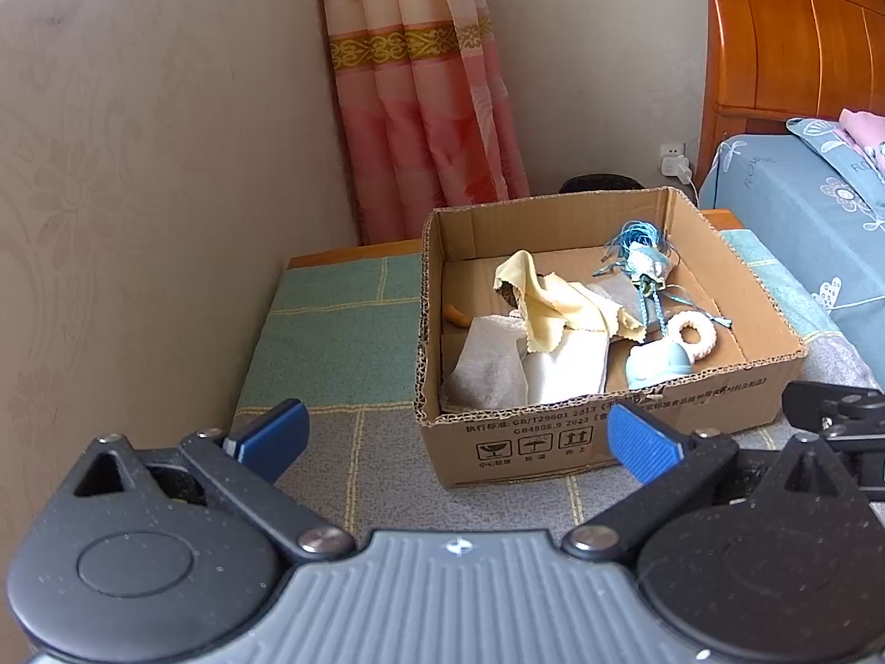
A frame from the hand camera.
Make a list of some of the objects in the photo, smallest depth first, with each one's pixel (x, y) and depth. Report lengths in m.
- brown cardboard box: [740, 386]; 0.237 m
- gray cloth: [488, 373]; 0.298 m
- white ring toy: [705, 329]; 0.321 m
- yellow cloth: [550, 304]; 0.350 m
- blue rope toy: [641, 250]; 0.389 m

